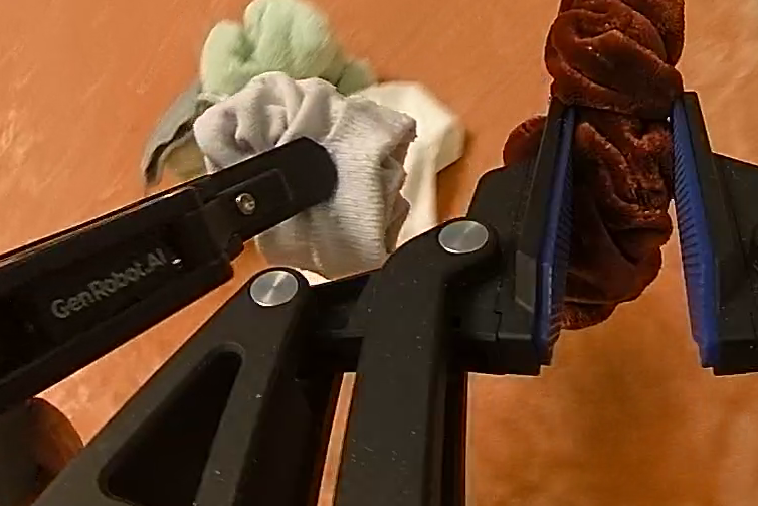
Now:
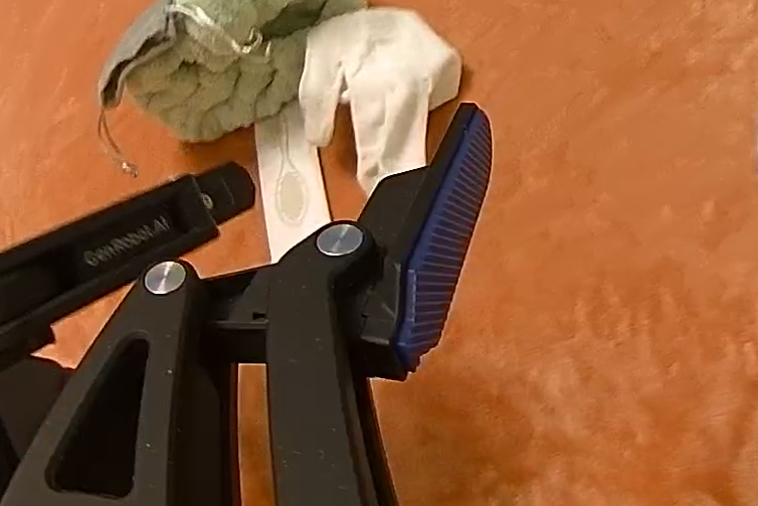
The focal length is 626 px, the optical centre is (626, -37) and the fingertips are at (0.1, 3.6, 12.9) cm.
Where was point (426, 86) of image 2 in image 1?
[431, 151]
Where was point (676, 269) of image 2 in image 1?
[658, 299]
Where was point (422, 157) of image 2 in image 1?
[433, 213]
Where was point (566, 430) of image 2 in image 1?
[565, 447]
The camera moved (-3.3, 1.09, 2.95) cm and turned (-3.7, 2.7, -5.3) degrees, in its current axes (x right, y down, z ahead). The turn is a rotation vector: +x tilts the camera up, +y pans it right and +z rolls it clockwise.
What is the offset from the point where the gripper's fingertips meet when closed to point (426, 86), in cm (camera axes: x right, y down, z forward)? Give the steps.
In image 1: (431, 151)
Lens distortion: too large to triangulate
Depth: about 30.2 cm
Right of the camera: about -10.1 cm
Down from the camera: about 6.2 cm
From the fingertips = (right, down, depth) - fingertips = (-10.1, 6.2, 30.2) - (0.1, 3.6, 12.9) = (-10.2, 2.6, 17.3) cm
Is that point where the fingertips would close? no
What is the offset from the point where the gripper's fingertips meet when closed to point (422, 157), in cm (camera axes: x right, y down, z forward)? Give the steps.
In image 1: (433, 213)
Lens distortion: too large to triangulate
Depth: about 28.5 cm
Right of the camera: about -10.0 cm
Down from the camera: about 9.5 cm
From the fingertips = (right, down, depth) - fingertips = (-10.0, 9.5, 28.5) - (0.1, 3.6, 12.9) = (-10.1, 5.9, 15.6) cm
Is that point where the fingertips would close? no
